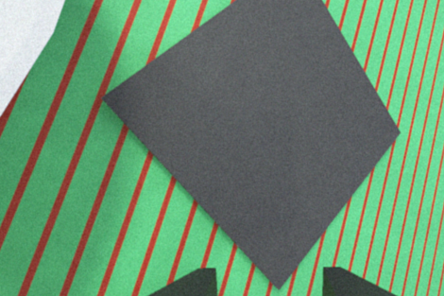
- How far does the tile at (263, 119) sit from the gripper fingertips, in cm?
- About 5.9 centimeters.
